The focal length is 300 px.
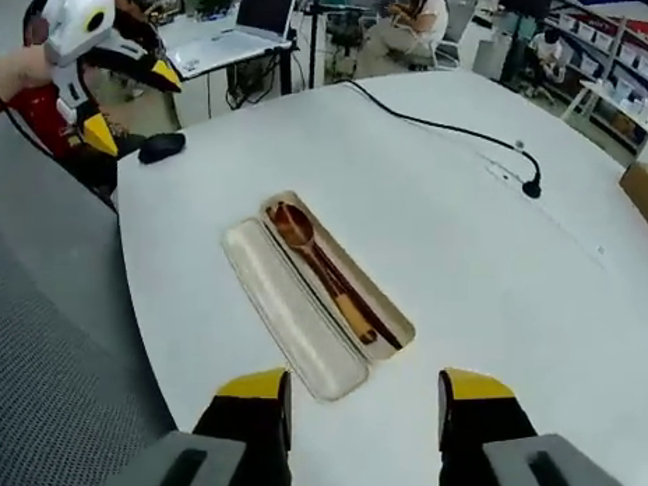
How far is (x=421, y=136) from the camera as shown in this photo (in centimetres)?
51.7

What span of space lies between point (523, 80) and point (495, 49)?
720 mm

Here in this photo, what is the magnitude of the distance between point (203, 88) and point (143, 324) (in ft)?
7.158

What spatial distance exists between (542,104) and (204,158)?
4.380 meters

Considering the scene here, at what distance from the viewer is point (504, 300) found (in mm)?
290

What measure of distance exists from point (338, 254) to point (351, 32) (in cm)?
313.8

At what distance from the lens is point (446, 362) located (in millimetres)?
251

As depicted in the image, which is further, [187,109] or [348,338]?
[187,109]

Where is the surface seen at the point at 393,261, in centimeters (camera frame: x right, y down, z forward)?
(7.8, 2.2, 33.0)

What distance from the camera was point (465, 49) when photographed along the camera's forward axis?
8.681 ft

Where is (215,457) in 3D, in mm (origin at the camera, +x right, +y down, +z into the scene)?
(-29, 53, 56)

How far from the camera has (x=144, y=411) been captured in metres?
0.217

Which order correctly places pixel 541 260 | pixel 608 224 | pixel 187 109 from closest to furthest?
pixel 541 260, pixel 608 224, pixel 187 109

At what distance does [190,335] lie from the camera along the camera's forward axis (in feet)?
0.895

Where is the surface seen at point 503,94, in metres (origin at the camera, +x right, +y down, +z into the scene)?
(0.585, -0.504, 0.763)

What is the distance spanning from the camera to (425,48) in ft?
5.828

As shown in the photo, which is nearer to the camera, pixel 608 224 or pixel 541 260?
pixel 541 260

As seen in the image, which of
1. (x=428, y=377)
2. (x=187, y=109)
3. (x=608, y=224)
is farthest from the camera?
(x=187, y=109)

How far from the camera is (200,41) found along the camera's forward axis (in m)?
0.696

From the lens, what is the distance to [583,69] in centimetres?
268.8

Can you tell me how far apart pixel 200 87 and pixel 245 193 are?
2.026 meters

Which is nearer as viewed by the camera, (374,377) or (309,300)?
(374,377)

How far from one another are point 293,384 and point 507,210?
38.5 centimetres
